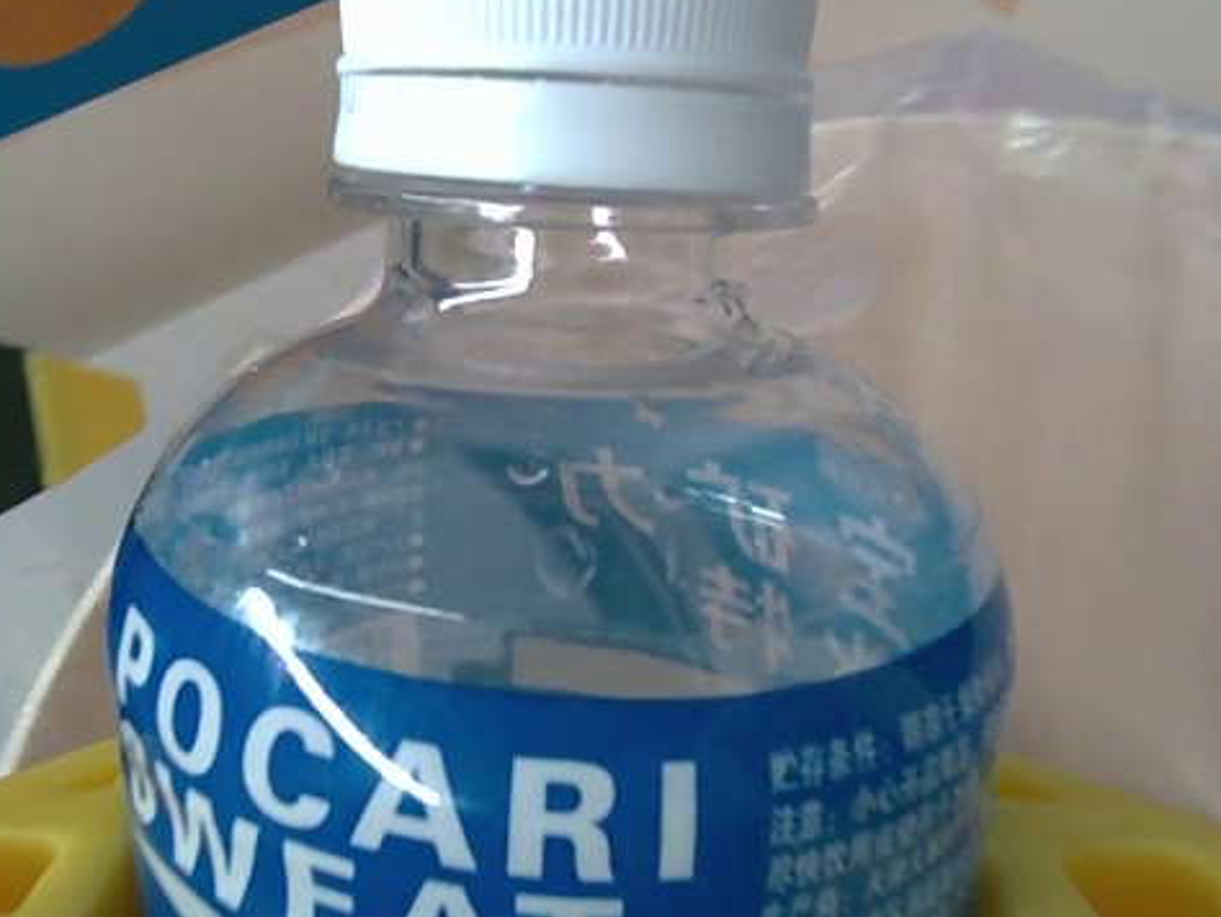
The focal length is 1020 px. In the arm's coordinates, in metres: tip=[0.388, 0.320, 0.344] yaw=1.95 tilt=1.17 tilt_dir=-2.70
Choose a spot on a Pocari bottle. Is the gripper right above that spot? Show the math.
Pocari bottle: at (560, 683)
Where the gripper would land: (555, 784)
Error right in the picture ≈ 0.006 m
Error up in the picture ≈ -0.010 m (measured in the arm's xy plane; from this camera angle, the point appears above the landing spot)
Picture right, in the arm's axes = (cos(yaw), sin(yaw)) = (cos(1.95), sin(1.95)) = (-0.370, 0.929)
Picture up, in the arm's axes = (-sin(yaw), cos(yaw)) = (-0.929, -0.370)
Move = error right · picture right + error up · picture up = 0.006 · (-0.370, 0.929) + (-0.010) · (-0.929, -0.370) = (0.007, 0.009) m
New position = tip + move = (0.388, 0.320) + (0.007, 0.009) = (0.395, 0.329) m
Distance to move = √(0.007² + 0.009²) = 0.011 m
Lined up (within 0.02 m)? 0.011 < 0.02, so yes
